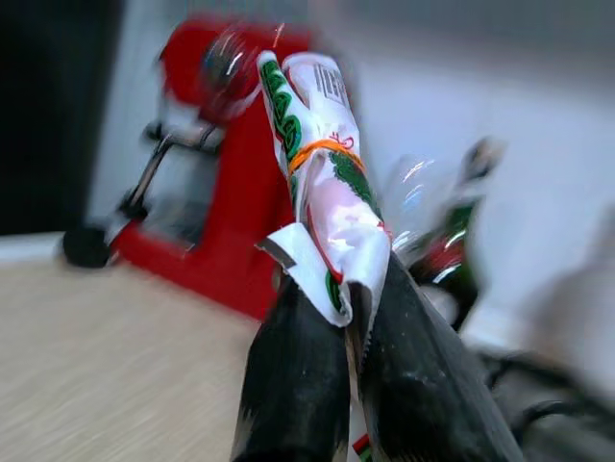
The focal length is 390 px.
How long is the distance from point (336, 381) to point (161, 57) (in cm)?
38.8

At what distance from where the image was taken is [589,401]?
0.307 meters

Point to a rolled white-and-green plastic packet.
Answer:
(327,183)

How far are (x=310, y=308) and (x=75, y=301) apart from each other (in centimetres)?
30.4

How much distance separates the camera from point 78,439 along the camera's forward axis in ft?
0.589

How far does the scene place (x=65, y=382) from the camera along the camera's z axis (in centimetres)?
21.4

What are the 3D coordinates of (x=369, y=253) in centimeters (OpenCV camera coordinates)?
(1.1, 0.5, 6.7)

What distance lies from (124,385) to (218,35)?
28.6cm

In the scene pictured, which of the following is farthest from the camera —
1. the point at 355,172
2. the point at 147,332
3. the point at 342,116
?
the point at 147,332

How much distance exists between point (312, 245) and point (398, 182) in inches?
13.25

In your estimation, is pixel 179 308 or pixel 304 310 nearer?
pixel 304 310

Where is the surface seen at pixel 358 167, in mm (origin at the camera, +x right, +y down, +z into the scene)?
(14, -15, 101)

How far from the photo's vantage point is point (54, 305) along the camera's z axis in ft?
0.944

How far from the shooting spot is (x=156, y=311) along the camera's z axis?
32.6 centimetres

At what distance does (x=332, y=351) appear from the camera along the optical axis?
60 mm

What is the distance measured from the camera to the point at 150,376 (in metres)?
0.241

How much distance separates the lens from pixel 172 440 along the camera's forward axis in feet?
0.640

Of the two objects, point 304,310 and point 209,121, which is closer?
point 304,310
